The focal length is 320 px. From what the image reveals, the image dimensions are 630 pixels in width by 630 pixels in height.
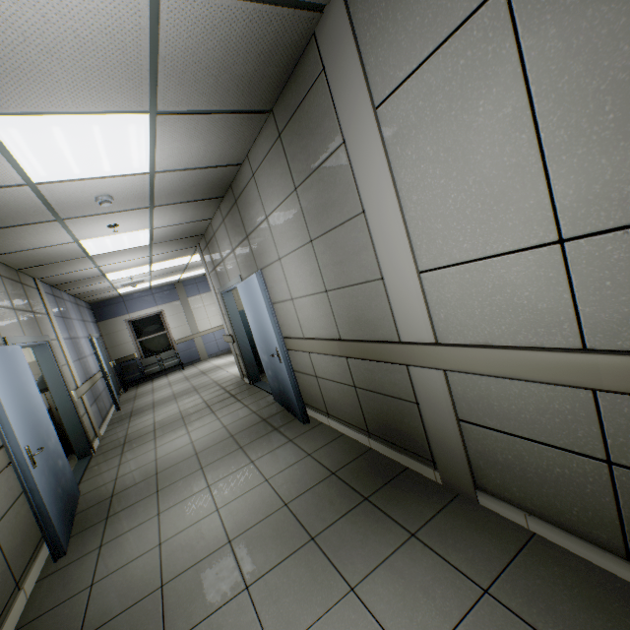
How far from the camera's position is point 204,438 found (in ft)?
15.4

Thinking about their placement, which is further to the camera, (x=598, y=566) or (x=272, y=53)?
(x=272, y=53)

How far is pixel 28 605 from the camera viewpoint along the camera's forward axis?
244 centimetres

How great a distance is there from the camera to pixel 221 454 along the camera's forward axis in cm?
399

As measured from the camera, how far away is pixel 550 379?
144cm

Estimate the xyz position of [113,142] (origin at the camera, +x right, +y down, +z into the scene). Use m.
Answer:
(-1.63, -1.40, 2.55)

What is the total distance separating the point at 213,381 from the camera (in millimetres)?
8367

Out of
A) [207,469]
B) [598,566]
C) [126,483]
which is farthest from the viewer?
[126,483]

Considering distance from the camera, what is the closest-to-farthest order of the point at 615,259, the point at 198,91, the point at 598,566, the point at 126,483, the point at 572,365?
the point at 615,259 → the point at 572,365 → the point at 598,566 → the point at 198,91 → the point at 126,483

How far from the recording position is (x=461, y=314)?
180 cm

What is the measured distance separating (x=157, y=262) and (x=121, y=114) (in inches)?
231

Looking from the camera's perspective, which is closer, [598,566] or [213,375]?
[598,566]

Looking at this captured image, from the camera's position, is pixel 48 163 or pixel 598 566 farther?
pixel 48 163

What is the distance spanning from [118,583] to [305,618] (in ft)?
5.34

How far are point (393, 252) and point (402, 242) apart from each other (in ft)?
0.35

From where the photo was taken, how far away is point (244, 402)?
19.1 feet

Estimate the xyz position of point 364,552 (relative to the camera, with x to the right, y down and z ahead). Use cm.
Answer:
(32, 152, 201)

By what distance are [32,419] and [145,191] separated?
2740 mm

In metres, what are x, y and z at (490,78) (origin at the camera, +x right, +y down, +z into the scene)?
(0.74, -0.99, 1.32)

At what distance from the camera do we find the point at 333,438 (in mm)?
3543

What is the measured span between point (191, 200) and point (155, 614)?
4235mm

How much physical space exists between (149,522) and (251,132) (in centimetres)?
389

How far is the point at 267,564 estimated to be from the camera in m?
2.15
